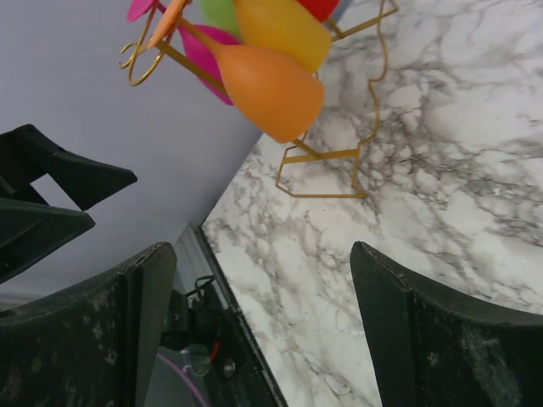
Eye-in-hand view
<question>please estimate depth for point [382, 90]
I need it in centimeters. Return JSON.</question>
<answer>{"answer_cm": 54}</answer>
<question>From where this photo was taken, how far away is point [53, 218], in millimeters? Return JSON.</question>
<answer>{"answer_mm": 248}</answer>
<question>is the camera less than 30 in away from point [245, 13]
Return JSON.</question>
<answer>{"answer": true}</answer>
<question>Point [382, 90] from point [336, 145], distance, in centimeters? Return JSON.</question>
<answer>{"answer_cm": 11}</answer>
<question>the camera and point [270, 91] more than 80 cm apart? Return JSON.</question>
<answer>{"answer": false}</answer>
